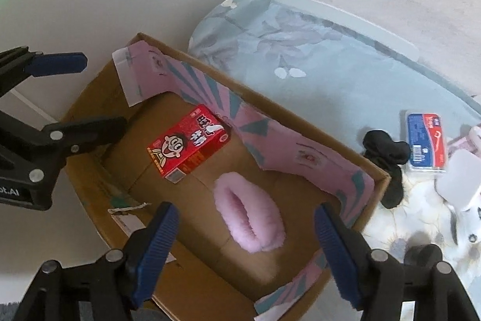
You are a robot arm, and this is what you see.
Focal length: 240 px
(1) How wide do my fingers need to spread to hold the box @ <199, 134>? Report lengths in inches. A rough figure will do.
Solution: Best guess: 2 inches.
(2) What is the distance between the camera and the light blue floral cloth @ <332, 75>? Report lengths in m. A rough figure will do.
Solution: Around 0.29 metres.
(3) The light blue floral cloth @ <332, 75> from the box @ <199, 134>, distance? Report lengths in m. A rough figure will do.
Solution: Around 0.18 metres.
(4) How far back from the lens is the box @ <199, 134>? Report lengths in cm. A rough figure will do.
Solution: It's roughly 26 centimetres from the lens.
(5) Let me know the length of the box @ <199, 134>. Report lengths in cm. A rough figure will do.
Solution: 8 centimetres, roughly.
